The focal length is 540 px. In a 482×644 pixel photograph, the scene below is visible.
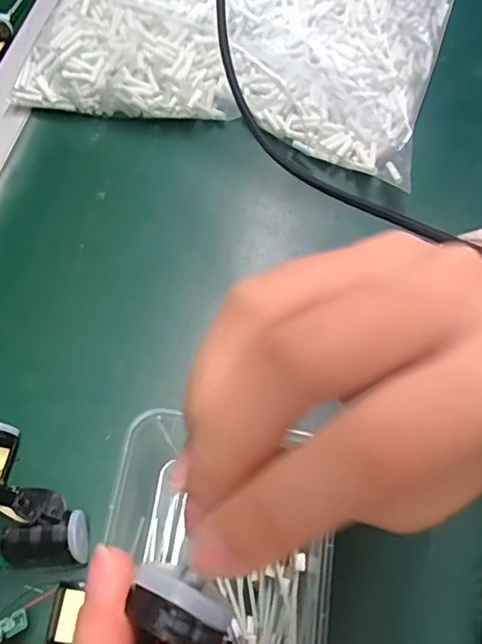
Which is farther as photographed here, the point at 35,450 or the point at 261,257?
the point at 261,257

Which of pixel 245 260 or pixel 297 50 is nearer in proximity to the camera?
pixel 245 260

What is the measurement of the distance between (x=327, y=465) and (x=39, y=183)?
38.4 centimetres

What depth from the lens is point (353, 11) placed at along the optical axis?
451 millimetres

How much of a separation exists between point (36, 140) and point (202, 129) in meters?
0.136

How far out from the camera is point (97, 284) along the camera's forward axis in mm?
382

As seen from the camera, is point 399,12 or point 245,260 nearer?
point 245,260

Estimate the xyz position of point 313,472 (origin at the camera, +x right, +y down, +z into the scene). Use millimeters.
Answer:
(12, 26, 96)

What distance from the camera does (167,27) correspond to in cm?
43.3

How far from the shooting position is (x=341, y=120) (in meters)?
0.430

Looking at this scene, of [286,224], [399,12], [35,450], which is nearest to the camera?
[35,450]

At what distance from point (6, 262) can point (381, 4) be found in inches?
14.35

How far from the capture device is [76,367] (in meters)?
0.358

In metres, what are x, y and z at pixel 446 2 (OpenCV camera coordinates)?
(0.181, -0.283, 0.491)

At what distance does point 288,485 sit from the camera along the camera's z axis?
9.7 centimetres

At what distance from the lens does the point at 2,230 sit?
0.393 meters

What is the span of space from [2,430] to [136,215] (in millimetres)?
185

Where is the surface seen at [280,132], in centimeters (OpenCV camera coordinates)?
(3.0, -15.0, 43.1)

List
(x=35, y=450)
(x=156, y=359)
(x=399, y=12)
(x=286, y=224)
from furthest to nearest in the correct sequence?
(x=399, y=12), (x=286, y=224), (x=156, y=359), (x=35, y=450)

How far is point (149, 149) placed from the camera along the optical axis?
0.439 meters

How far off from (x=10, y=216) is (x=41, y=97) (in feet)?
0.354

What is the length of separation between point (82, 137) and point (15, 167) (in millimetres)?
60

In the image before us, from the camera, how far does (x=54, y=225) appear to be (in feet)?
1.310
